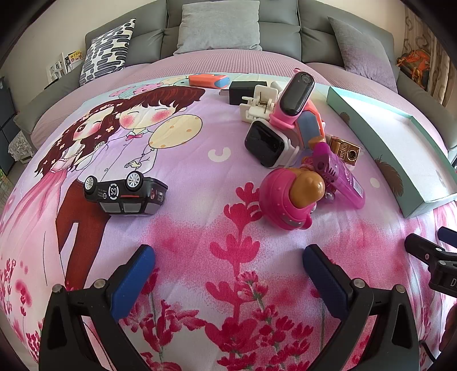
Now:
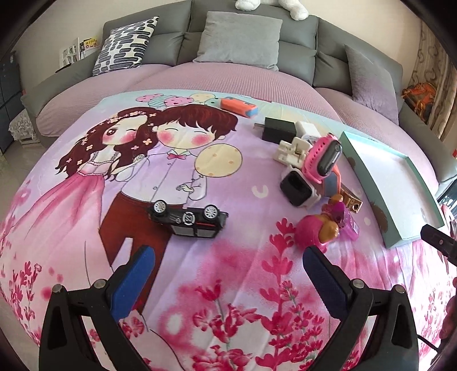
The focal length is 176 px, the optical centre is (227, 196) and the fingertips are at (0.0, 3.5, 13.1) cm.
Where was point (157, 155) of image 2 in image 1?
[117, 140]
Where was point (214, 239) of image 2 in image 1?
[152, 216]
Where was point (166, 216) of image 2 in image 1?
[95, 193]
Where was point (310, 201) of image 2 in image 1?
[285, 157]
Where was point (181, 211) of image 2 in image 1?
[108, 184]
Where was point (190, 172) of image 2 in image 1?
[143, 148]
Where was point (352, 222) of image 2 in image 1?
[349, 177]
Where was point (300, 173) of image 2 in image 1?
[265, 123]
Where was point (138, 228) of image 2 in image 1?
[84, 212]
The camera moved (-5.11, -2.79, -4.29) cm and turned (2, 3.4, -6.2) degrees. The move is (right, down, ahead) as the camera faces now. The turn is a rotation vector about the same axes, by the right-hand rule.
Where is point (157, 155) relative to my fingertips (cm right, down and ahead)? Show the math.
In image 1: (117, 140)
Lens distortion: too large to triangulate
Estimated depth ≈ 22.4 cm
Right of the camera ≈ -9.7 cm
Down from the camera ≈ -5.6 cm
From the fingertips = (right, down, depth) − fingertips = (-9.7, -5.6, 22.4) − (0.0, 3.5, 13.1) = (-9.7, -9.1, 9.3) cm
Would the fingertips close on that exact spot? no
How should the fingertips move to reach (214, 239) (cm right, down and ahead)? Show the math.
In image 1: (152, 216)
Lens distortion: small
With the camera's turn undone = (152, 216) rotated by (-2, -3.4, 6.2) degrees = (137, 214)
Disparity in x = 137 − 214 = -77 px
Pixels from centre = 137 − 227 = -90 px
Depth = (focal length × move right − pixels from centre × move ahead) / disparity = (176 × (-5.11) − (-90) × (-4.29)) / (-77) = (-899.36 − 386.1) / (-77) = -1285.46 / (-77) = 16.7 cm
Right of the camera = (x − centre x) × depth / focal length = (214 − 227) × 16.7 / 176 = -1.2 cm
Down from the camera = (y − centre y) × depth / focal length = (239 − 196) × 16.7 / 176 = 4.1 cm
From the fingertips = (right, down, depth) − fingertips = (-1.2, 4.1, 16.7) − (0.0, 3.5, 13.1) = (-1.2, 0.6, 3.6) cm
Would the fingertips close on that exact spot? no
